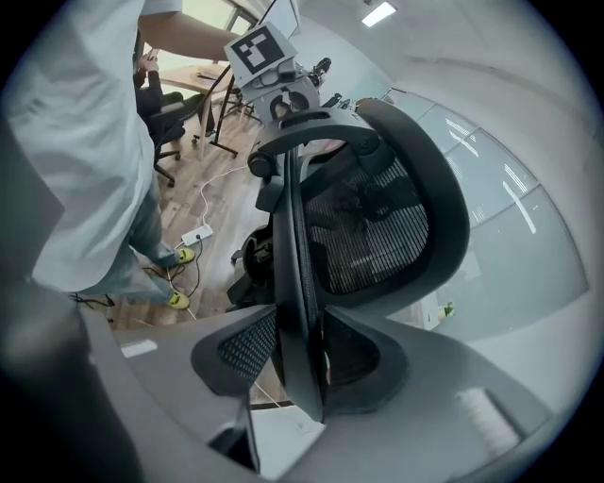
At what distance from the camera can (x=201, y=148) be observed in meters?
1.058

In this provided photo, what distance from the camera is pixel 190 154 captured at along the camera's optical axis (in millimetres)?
1106

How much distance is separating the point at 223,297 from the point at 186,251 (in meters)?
0.383

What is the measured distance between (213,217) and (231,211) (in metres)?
0.160

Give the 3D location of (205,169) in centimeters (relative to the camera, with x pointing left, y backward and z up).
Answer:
(90.7, -114.3, 65.8)

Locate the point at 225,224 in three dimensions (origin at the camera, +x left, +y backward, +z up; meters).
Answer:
(0.594, -1.051, 0.112)

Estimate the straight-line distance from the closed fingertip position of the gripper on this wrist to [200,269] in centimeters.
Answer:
98.0

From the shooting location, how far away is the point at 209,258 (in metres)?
0.884

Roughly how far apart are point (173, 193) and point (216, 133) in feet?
2.467

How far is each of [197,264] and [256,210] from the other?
67.2 cm

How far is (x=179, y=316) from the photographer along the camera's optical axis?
632mm

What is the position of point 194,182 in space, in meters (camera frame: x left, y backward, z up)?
(0.916, -1.034, 0.484)

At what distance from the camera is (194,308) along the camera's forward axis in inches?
27.64

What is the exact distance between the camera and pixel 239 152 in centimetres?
147.9

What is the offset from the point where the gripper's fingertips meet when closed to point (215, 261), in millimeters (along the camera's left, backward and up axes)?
(578, -793, -110)

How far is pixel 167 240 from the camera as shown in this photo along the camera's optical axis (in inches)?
30.16

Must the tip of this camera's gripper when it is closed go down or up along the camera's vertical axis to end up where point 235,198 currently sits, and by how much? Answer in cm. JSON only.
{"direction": "up", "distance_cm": 40.9}

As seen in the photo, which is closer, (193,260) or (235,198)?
(193,260)

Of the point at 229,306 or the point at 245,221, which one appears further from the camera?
the point at 245,221

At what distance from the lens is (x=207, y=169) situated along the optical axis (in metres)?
1.154

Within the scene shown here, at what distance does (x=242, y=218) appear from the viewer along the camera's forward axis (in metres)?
1.155

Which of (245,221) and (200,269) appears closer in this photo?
(200,269)

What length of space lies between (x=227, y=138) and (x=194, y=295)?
180.9 cm

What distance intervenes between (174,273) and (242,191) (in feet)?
2.929
